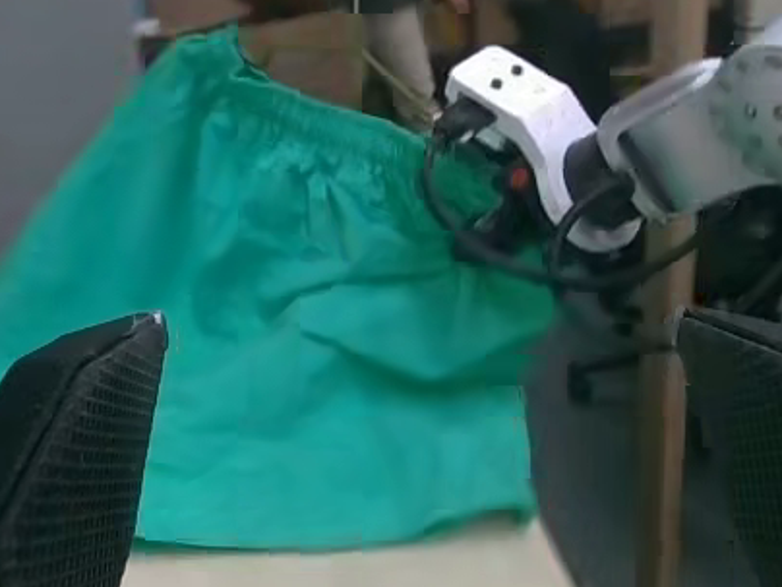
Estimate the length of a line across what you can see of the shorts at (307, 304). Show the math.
Physical span ≈ 26.0 cm
Endpoints: (170, 544), (406, 131)
Span in pixels = √((406 - 170)² + (544 - 131)²) = 476 px
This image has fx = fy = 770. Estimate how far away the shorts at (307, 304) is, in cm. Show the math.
Distance = focal length · physical span / span in pixels = 770 · 26.0 / 476 = 42.1 cm
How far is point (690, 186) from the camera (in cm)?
35.0
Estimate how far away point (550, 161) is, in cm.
39.4
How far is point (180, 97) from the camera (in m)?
0.464
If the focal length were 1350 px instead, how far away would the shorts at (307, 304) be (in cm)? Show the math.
Distance = focal length · physical span / span in pixels = 1350 · 26.0 / 476 = 73.7 cm
